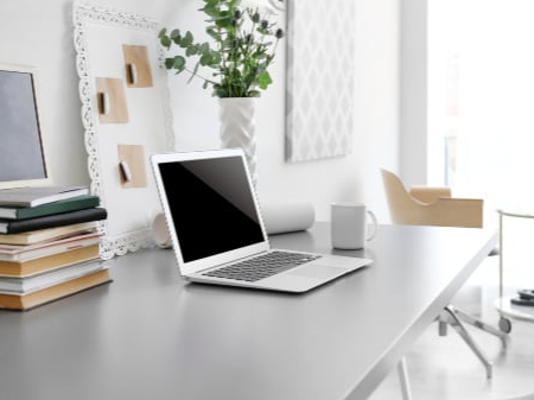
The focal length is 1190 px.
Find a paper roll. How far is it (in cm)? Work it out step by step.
Location: (287, 216)
Opposite edges: (264, 218), (315, 215)
Apparent span = √((315 − 264)² + (218 − 215)²) = 51 px
Actual span ≈ 10.9 cm
Distance = focal length × actual span ÷ apparent span = 1190 × 10.9 ÷ 51 = 254.3 cm
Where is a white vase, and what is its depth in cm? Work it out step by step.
Location: (240, 128)
Opposite edges: (231, 99), (254, 184)
Apparent span = √((254 − 231)² + (184 − 99)²) = 88 px
Actual span ≈ 19.1 cm
Distance = focal length × actual span ÷ apparent span = 1190 × 19.1 ÷ 88 = 258.3 cm
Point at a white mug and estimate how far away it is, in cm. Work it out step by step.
Location: (351, 226)
Opposite edges: (342, 248), (361, 204)
Apparent span = √((361 − 342)² + (248 − 204)²) = 48 px
Actual span ≈ 9.4 cm
Distance = focal length × actual span ÷ apparent span = 1190 × 9.4 ÷ 48 = 233.0 cm
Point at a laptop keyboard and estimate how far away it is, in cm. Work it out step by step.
Location: (261, 266)
Opposite edges: (205, 275), (319, 255)
Apparent span = √((319 − 205)² + (275 − 255)²) = 116 px
Actual span ≈ 20.6 cm
Distance = focal length × actual span ÷ apparent span = 1190 × 20.6 ÷ 116 = 211.3 cm
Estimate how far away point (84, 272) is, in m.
1.952
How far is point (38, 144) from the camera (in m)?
2.103
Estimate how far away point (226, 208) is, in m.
2.241
